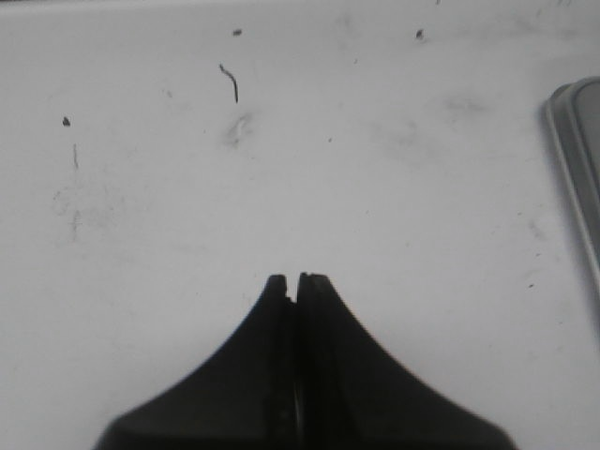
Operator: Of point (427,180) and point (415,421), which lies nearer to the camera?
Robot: point (415,421)
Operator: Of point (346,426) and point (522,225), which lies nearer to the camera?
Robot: point (346,426)
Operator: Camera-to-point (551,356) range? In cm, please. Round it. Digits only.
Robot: 30
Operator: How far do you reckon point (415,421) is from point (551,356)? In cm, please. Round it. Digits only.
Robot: 29
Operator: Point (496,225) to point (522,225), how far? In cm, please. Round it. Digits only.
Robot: 2
